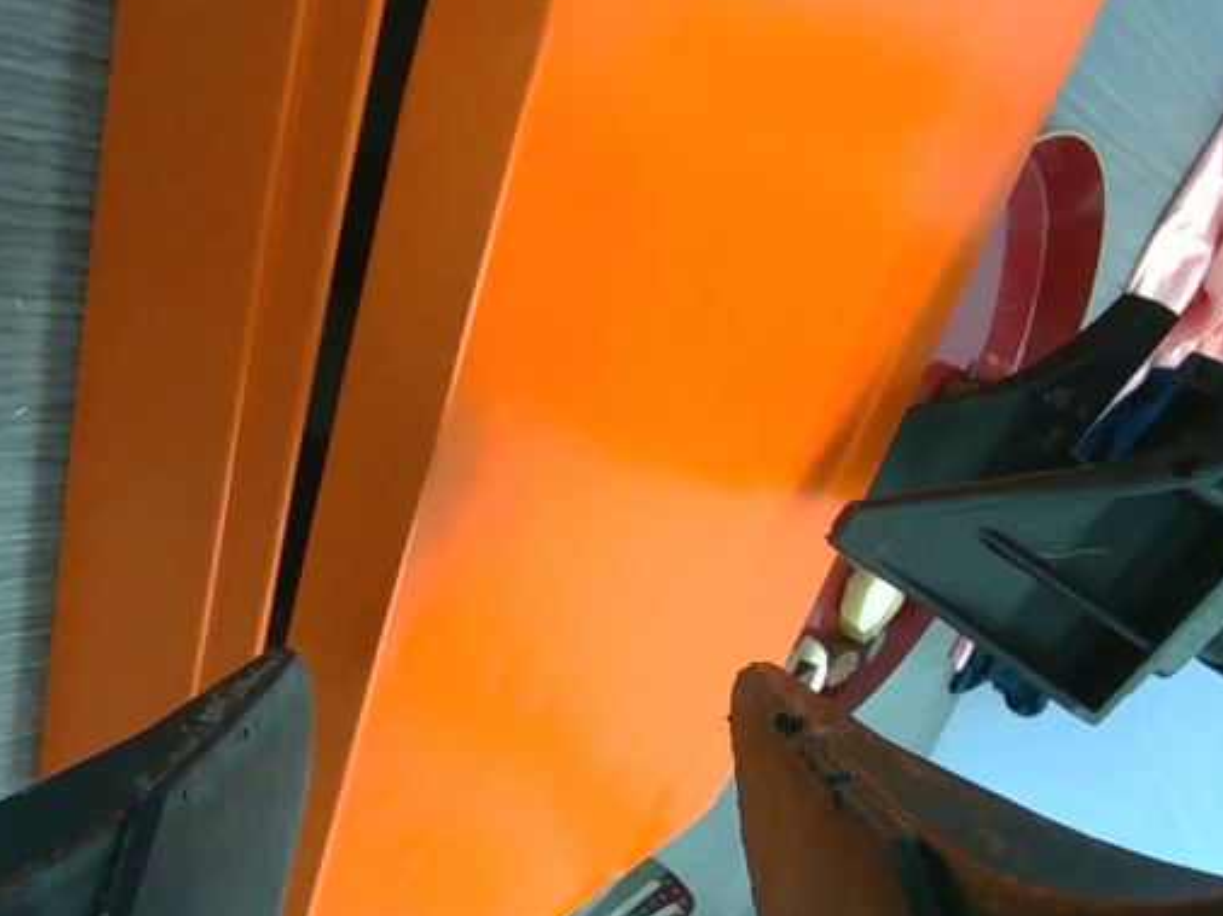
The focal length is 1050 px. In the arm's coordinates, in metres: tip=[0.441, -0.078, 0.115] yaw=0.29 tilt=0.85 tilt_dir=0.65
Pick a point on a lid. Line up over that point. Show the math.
Lid: at (673, 322)
Spot straight below the gripper: (423, 611)
Gap right in the picture ~ 0.059 m
Gap up in the picture ~ 0.029 m
Picture right, in the arm's axes = (cos(yaw), sin(yaw)) = (cos(0.29), sin(0.29)) = (0.958, 0.286)
Picture up, in the arm's axes = (-sin(yaw), cos(yaw)) = (-0.286, 0.958)
Move = gap right * picture right + gap up * picture up = 0.059 * (0.958, 0.286) + 0.029 * (-0.286, 0.958) = (0.048, 0.045) m
New position = tip + move = (0.441, -0.078) + (0.048, 0.045) = (0.489, -0.033) m
Distance to move = sqrt(0.048**2 + 0.045**2) = 0.066 m
Already lined up (within 0.02 m)? 0.066 >= 0.02, so no
